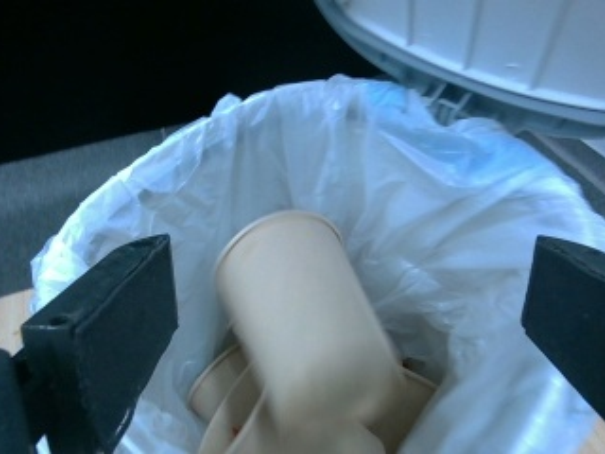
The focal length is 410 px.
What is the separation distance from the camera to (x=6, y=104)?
2.712ft

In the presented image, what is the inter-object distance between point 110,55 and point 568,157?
1490 mm

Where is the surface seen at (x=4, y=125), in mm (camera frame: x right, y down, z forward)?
(-607, -207, 849)

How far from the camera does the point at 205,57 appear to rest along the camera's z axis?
939 millimetres

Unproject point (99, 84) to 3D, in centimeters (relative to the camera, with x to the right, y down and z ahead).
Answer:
(-43.1, -30.4, 88.1)

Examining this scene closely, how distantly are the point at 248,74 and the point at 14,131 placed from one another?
52.1 centimetres

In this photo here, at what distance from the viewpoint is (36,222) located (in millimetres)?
1361

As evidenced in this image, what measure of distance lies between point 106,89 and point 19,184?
2.741ft

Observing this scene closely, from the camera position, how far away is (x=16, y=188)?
4.801 feet

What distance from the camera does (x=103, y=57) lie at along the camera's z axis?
848 mm

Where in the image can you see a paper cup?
[311,313]

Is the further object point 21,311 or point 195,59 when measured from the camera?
point 195,59

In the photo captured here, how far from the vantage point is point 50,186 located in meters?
1.47

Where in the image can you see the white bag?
(443,218)

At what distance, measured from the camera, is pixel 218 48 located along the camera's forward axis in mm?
936

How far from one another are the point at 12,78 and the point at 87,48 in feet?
0.50

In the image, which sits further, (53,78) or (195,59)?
(195,59)

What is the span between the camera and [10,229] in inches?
52.84
